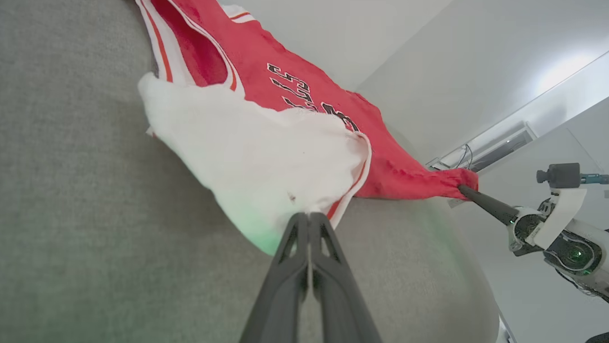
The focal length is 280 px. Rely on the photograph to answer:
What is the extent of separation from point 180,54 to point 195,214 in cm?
14.3

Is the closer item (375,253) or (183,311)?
(183,311)

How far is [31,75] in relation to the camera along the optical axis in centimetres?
14.8

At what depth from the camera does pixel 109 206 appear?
13.8cm

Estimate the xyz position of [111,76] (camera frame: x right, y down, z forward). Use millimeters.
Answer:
(-126, -62, 180)

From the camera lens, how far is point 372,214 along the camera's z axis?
319mm

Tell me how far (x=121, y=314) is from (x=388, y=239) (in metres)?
0.261

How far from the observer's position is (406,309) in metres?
0.263

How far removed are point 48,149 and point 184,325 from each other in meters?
0.109

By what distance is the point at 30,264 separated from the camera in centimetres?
10.8

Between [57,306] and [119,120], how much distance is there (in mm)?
103

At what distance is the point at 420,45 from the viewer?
650 mm

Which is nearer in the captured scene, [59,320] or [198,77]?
[59,320]

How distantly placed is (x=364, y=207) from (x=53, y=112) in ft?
0.885

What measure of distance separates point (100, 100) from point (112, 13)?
100 mm

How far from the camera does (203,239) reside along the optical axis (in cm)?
16.0

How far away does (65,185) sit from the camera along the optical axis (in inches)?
5.13

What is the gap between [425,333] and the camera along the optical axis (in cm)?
26.2

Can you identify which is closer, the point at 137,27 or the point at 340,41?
the point at 137,27

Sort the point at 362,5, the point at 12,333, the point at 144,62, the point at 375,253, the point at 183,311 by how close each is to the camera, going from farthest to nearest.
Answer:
the point at 362,5, the point at 375,253, the point at 144,62, the point at 183,311, the point at 12,333

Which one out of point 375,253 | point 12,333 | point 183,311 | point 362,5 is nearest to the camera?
point 12,333

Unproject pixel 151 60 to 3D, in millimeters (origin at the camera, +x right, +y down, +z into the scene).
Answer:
(-116, -84, 210)

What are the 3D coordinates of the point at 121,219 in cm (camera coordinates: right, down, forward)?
(-9.1, 2.4, 13.8)
